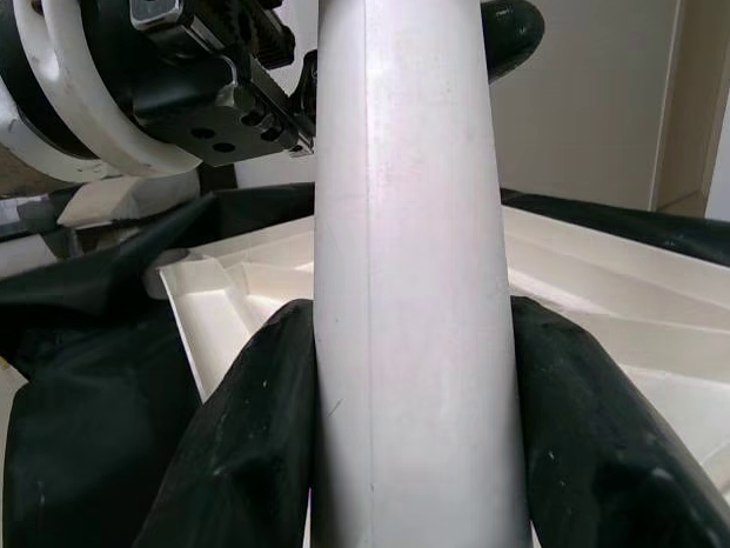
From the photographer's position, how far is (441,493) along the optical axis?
0.065m

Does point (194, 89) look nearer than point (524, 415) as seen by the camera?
No

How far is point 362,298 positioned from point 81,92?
3.93 inches

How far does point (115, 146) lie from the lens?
13.1cm

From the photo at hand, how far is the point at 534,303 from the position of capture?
0.273ft

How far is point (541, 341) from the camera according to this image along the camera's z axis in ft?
0.234

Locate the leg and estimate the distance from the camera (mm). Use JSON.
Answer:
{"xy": [406, 288], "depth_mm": 71}

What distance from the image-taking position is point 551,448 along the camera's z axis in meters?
0.065

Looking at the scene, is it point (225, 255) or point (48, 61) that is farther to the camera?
point (225, 255)

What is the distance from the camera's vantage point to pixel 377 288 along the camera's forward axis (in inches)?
2.82

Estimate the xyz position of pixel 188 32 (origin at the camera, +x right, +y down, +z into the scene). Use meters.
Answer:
(-0.040, -0.055, 0.108)

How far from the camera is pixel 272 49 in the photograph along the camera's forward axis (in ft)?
0.506

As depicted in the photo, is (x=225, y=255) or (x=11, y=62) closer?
(x=11, y=62)

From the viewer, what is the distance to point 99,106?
0.125 m

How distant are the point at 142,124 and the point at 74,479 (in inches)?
7.27

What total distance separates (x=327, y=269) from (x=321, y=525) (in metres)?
0.038

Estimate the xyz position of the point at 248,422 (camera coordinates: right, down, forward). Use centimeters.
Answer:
(-1.5, 1.9, 6.1)

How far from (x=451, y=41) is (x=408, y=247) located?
40 millimetres
